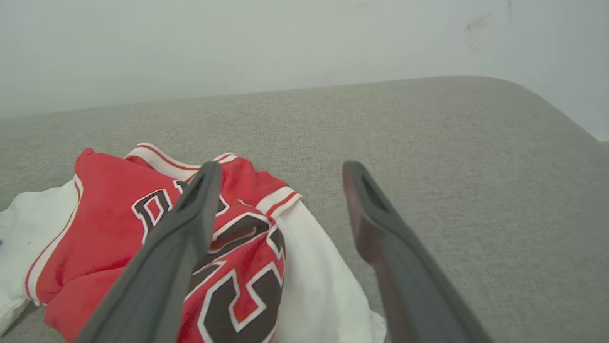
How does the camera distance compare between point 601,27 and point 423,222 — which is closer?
point 423,222

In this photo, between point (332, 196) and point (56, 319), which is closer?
point (56, 319)

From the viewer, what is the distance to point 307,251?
0.752 feet

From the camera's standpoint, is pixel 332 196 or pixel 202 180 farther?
pixel 332 196

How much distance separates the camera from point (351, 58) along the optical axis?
584 millimetres

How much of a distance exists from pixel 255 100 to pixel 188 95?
0.26 metres

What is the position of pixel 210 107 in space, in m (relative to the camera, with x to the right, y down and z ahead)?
(-0.132, -0.090, 0.413)

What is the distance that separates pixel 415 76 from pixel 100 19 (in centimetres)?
60.6

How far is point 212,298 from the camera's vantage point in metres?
0.15

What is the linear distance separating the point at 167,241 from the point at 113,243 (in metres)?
0.15

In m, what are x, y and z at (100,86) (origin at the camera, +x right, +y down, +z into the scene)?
(-0.418, -0.174, 0.581)

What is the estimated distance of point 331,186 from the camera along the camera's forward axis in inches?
11.01

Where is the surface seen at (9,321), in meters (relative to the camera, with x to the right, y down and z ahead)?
(-0.205, 0.106, 0.195)

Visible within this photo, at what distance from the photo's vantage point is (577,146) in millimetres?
325

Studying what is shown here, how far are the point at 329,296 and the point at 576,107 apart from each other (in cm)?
78.3

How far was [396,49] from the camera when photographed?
1.898ft

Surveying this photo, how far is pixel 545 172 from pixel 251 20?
18.75 inches

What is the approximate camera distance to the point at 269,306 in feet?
0.54

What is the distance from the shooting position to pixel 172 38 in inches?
20.96

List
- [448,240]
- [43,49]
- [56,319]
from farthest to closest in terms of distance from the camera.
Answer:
[43,49]
[448,240]
[56,319]

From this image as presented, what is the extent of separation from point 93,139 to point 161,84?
27.1 cm

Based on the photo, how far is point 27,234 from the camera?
247 mm

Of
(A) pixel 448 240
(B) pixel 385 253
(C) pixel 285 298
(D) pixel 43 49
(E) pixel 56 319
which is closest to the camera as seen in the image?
(B) pixel 385 253
